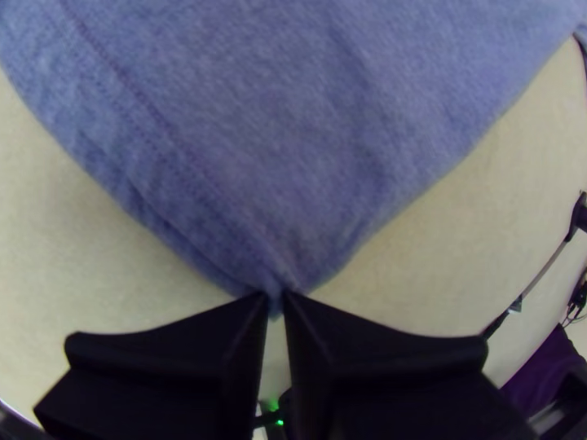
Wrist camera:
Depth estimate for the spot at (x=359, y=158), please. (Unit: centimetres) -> 10.1
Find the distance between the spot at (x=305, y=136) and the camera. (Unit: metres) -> 0.093
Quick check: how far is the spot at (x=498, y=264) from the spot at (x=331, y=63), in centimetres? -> 18.2
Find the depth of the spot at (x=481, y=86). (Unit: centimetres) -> 10.2
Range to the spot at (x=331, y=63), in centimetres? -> 8.5
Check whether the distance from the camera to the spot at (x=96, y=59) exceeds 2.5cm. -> Yes.
